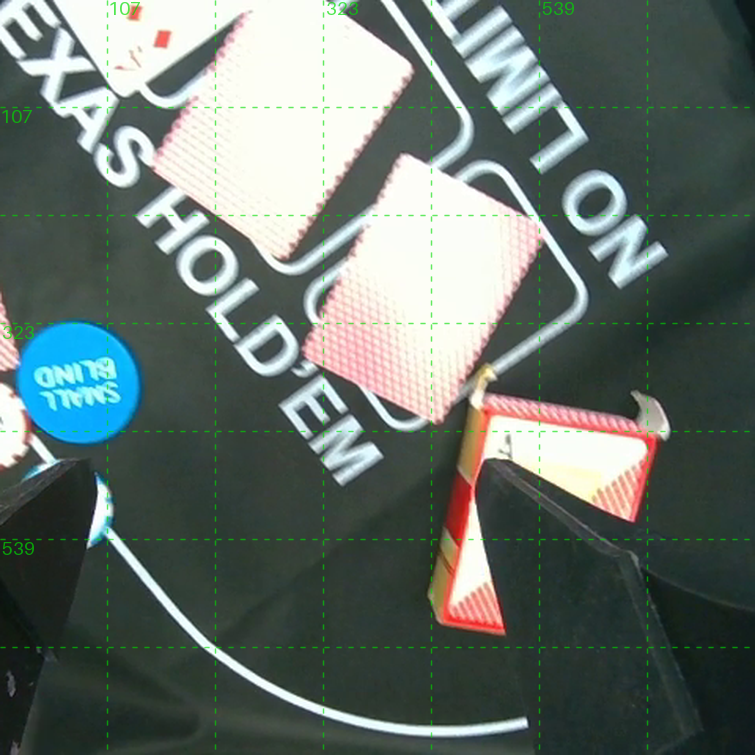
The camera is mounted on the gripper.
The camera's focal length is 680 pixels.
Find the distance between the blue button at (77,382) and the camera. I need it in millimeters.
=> 278 millimetres.
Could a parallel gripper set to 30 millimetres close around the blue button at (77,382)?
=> No.
